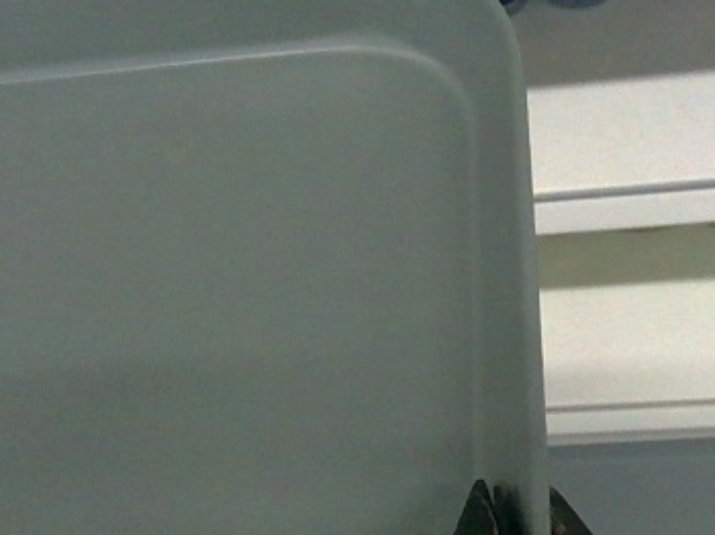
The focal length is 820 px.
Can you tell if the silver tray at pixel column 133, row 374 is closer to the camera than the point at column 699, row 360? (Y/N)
Y
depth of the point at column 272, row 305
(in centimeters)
12.7 centimeters
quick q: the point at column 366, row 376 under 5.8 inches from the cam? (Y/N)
Y
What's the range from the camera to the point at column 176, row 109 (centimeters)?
15.0 centimeters
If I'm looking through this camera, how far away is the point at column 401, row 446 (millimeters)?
109 millimeters
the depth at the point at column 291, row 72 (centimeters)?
14.9 centimeters
